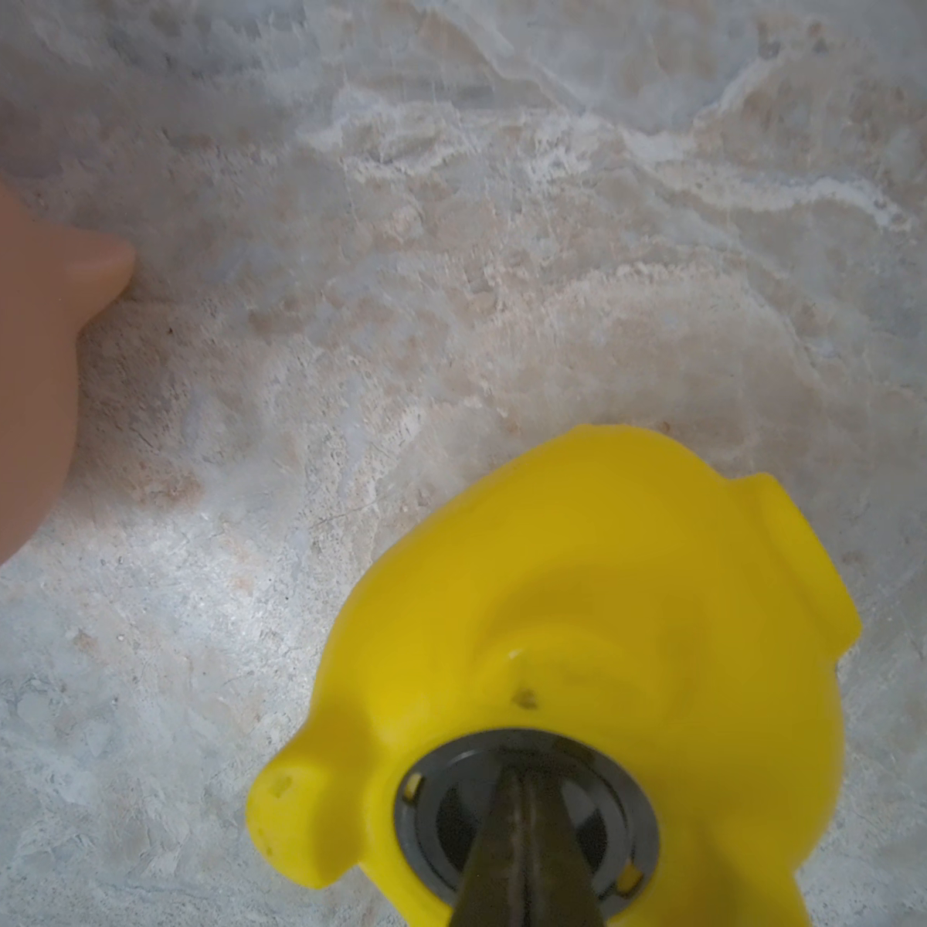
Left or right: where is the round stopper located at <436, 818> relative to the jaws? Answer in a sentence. To reach the round stopper located at <436, 818>, the hand has to go left.
